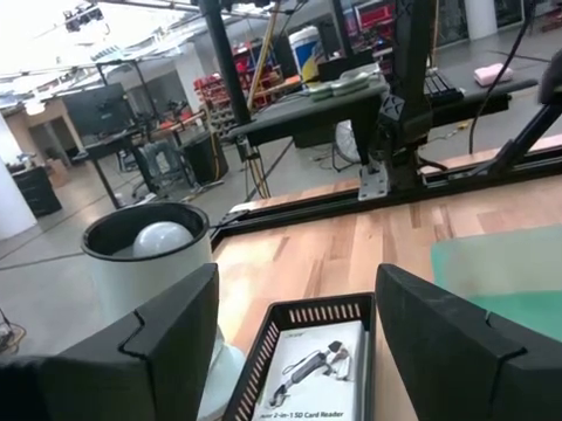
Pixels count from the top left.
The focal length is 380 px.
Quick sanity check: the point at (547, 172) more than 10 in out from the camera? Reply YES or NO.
YES

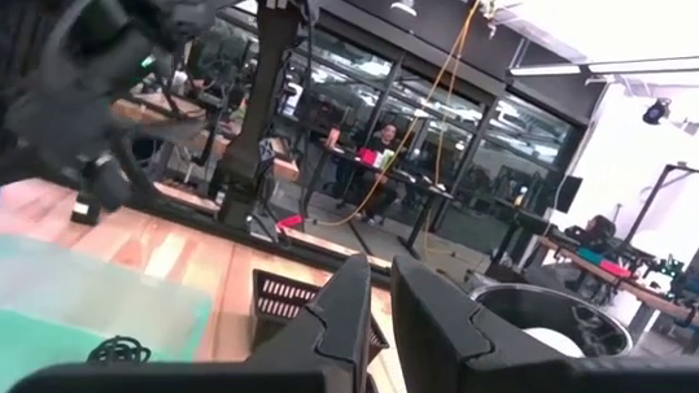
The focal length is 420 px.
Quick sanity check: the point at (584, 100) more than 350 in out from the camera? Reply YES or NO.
NO

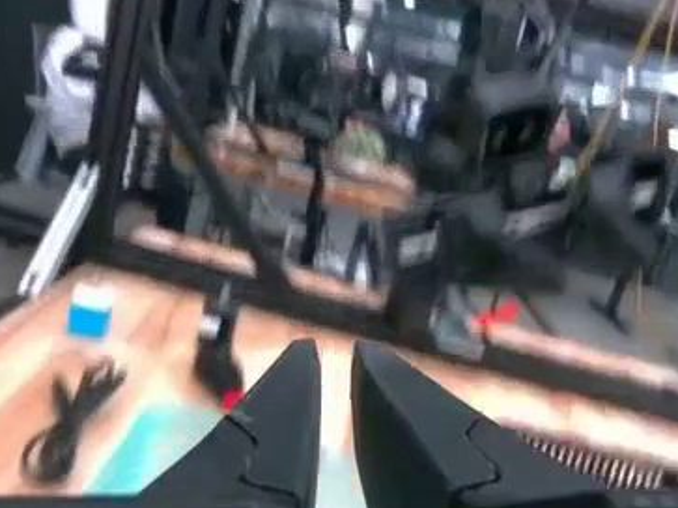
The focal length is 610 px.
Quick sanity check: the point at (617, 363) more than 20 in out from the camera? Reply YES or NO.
YES

